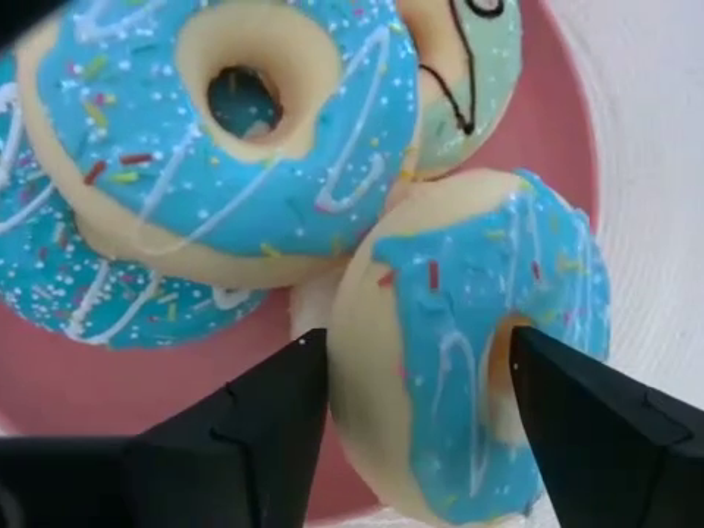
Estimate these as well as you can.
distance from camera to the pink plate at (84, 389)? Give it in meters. ~0.133 meters
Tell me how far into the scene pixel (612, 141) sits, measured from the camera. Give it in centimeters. ~20.4 centimeters
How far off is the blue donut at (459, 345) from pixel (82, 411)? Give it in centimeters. ~10.5 centimeters
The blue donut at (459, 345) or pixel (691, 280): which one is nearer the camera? the blue donut at (459, 345)
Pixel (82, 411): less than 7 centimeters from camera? no
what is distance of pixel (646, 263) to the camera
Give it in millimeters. ~212 millimeters
